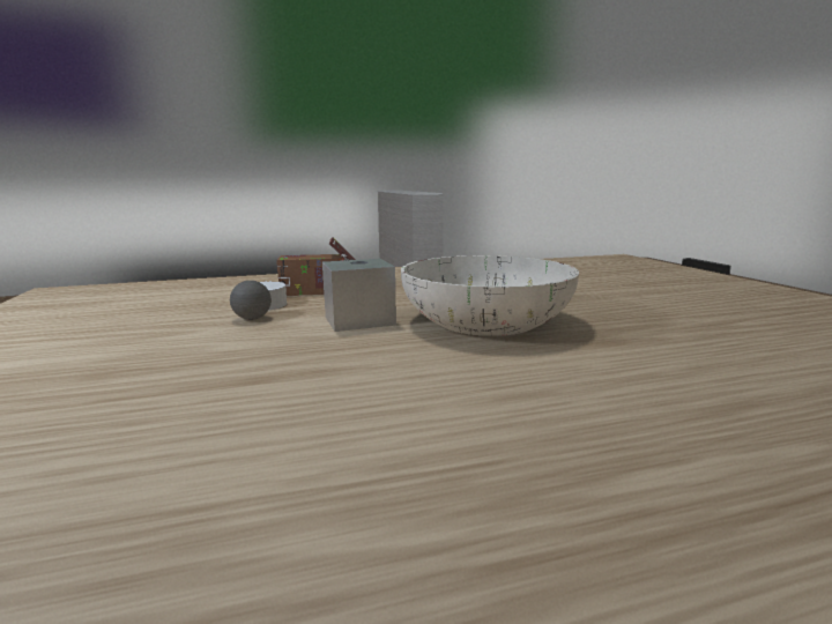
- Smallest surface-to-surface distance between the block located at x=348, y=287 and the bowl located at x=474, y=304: 0.6 cm
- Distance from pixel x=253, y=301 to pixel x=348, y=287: 10.7 cm
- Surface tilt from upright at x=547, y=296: 9°
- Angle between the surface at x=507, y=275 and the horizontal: 67°
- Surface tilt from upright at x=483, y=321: 41°
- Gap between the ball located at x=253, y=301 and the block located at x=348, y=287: 5.7 cm
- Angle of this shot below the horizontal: 15°
